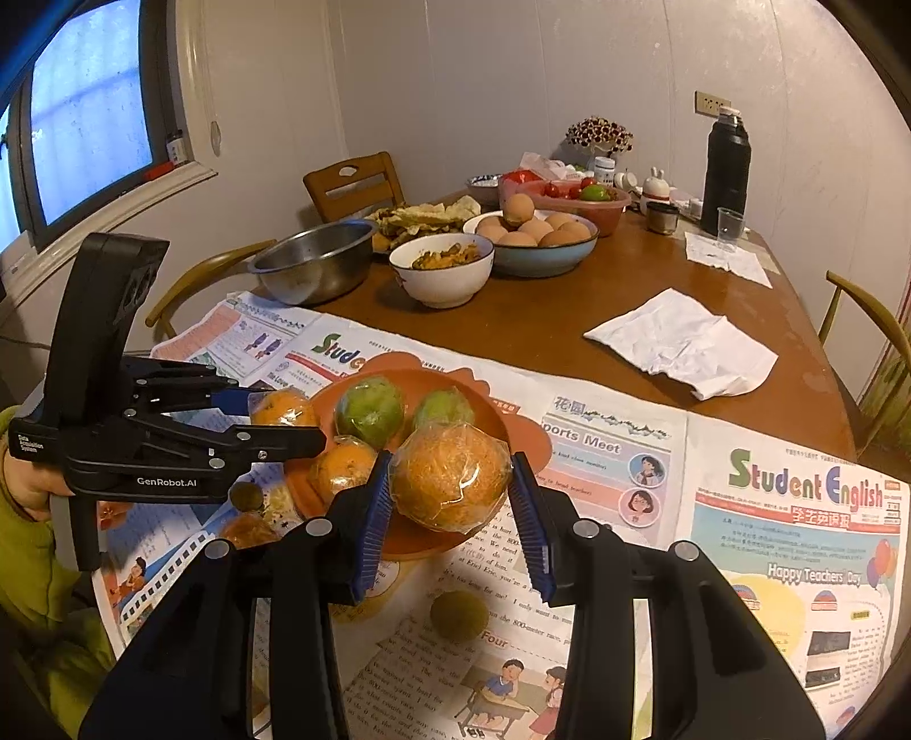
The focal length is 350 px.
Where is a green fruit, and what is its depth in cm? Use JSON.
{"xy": [371, 407], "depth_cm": 21.3}
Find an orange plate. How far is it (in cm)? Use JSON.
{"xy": [409, 541], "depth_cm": 16.4}
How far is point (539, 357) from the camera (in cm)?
29.5
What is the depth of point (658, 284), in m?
0.381
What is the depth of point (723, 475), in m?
0.175
